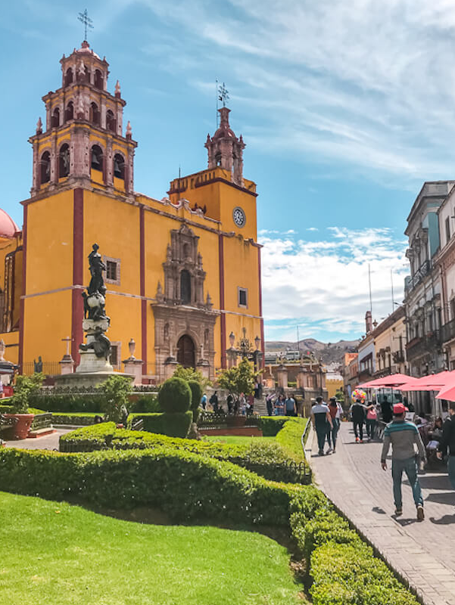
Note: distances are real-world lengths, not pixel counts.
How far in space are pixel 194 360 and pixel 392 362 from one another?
15893mm

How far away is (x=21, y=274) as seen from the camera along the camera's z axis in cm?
3624

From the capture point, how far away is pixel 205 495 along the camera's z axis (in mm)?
7619

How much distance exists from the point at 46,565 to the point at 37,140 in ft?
112

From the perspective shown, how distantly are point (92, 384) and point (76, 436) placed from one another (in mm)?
12347

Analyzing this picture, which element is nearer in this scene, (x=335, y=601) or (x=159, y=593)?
(x=335, y=601)

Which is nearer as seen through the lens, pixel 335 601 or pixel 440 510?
pixel 335 601

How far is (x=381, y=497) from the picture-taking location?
9.19m

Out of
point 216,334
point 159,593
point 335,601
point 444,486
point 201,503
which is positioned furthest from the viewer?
point 216,334

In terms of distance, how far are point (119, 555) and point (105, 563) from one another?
285mm

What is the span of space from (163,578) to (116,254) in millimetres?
30055

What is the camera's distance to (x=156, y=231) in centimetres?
3718

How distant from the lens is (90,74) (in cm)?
3694

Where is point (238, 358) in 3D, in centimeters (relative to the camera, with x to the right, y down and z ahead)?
(71, 379, 4073)

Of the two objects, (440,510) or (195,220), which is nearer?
(440,510)

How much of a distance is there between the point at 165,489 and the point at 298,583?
2.53 meters

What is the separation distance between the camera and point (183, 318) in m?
37.6

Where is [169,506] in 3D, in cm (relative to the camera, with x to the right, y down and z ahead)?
(-73, 260, 768)

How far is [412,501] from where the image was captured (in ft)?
28.7

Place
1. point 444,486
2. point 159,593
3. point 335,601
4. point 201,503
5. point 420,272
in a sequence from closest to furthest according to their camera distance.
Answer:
point 335,601
point 159,593
point 201,503
point 444,486
point 420,272

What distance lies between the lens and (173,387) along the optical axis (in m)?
12.6

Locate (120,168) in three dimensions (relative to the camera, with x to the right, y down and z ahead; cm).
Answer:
(-636, -799, 3676)

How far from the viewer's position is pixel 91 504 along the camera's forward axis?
7.88 meters
